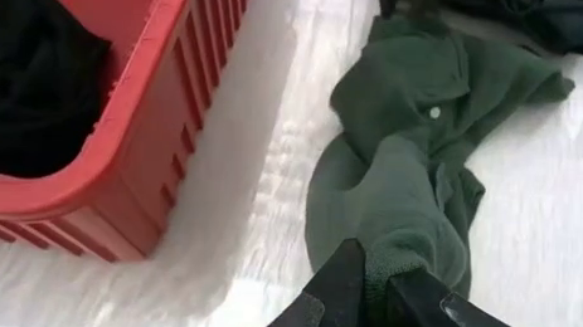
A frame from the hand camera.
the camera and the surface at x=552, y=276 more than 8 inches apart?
Yep
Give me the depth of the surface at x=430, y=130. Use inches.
16 inches
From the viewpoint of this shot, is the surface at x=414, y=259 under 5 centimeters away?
Nope
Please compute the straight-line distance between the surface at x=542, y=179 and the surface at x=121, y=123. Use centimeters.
44 centimeters
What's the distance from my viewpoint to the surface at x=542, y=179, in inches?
17 inches
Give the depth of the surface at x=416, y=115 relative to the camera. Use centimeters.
39 centimeters
